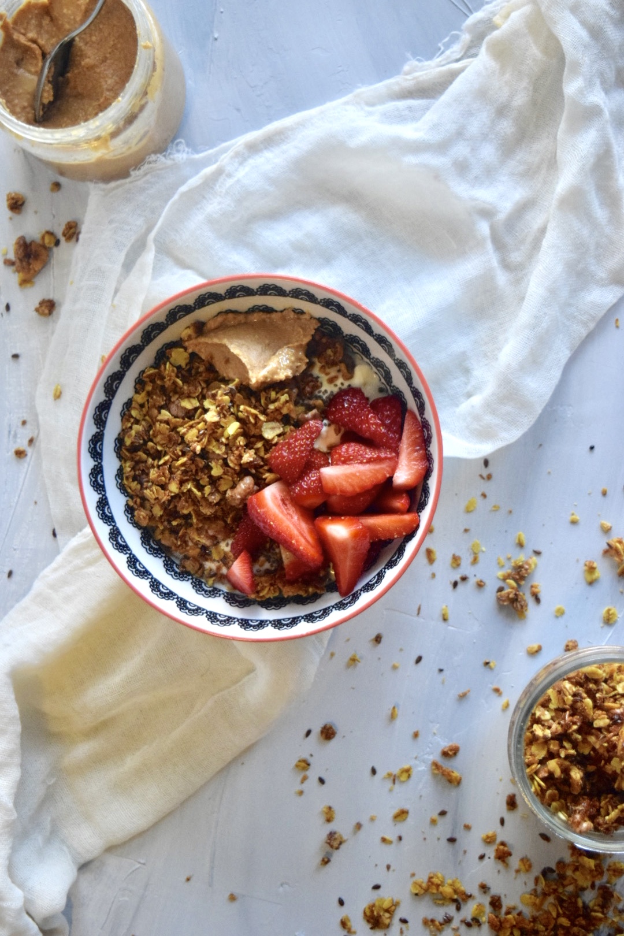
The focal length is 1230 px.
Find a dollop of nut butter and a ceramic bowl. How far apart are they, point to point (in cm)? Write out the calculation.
Dollop of nut butter: pixel (255, 344), depth ≈ 52.8 cm
Ceramic bowl: pixel (140, 542), depth ≈ 53.3 cm
Difference in the image plane ≈ 9.8 cm
Depth difference = 53.3 - 52.8 = 0.5 cm
Distance = √(difference in the image plane² + depth difference²) = √(9.8² + 0.5²) = 9.8 cm
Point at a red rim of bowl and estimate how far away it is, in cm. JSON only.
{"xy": [408, 357], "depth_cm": 51.3}
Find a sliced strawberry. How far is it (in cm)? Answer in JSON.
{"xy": [286, 522], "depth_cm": 51.3}
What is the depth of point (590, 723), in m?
0.552
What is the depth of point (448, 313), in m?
0.565
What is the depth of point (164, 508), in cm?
53.0
